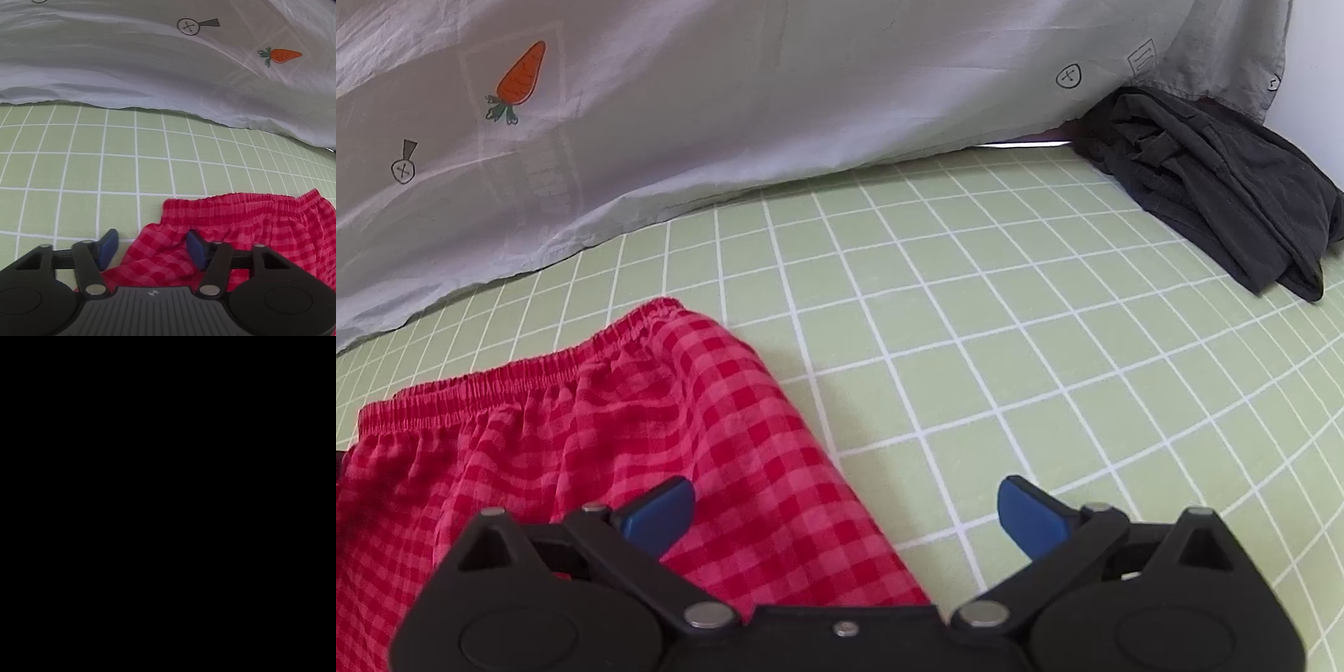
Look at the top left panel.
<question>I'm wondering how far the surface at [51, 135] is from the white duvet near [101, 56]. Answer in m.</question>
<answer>Approx. 0.125 m</answer>
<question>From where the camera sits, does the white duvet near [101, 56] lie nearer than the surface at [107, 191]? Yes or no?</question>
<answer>No</answer>
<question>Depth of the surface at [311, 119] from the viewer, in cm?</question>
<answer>Approx. 32.2 cm</answer>
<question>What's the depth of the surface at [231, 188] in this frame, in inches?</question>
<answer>Approx. 9.1 in</answer>
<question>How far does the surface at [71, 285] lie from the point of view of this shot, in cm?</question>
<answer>Approx. 11.9 cm</answer>
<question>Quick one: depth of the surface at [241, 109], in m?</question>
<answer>Approx. 0.312 m</answer>
